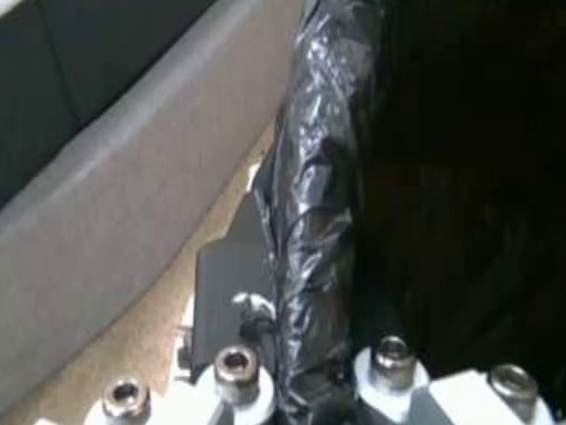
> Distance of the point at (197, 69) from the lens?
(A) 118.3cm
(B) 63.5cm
B
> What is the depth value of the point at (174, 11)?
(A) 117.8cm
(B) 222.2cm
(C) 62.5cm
C
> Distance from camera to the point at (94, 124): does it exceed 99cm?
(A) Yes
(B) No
B
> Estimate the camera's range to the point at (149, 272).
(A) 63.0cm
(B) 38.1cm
A
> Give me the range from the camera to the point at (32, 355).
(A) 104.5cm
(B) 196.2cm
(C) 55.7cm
C
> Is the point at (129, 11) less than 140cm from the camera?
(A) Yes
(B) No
A
